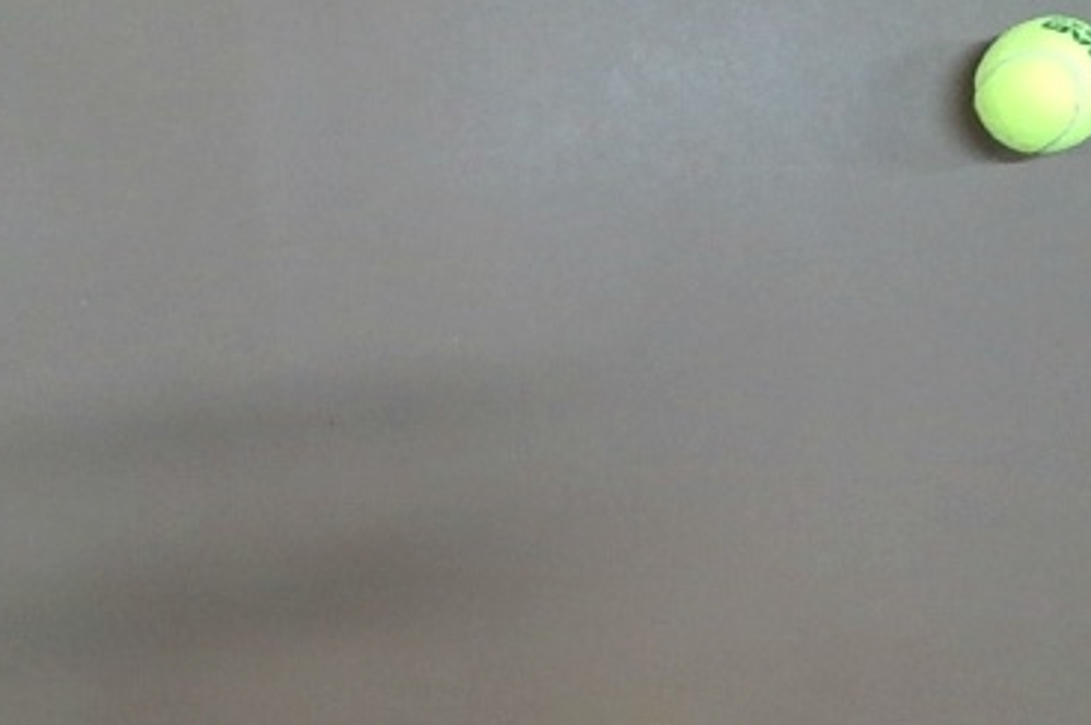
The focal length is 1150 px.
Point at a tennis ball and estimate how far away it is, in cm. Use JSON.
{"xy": [1050, 75], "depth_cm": 55.2}
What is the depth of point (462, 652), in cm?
67.3
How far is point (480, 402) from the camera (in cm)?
64.6
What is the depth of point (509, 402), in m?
0.65
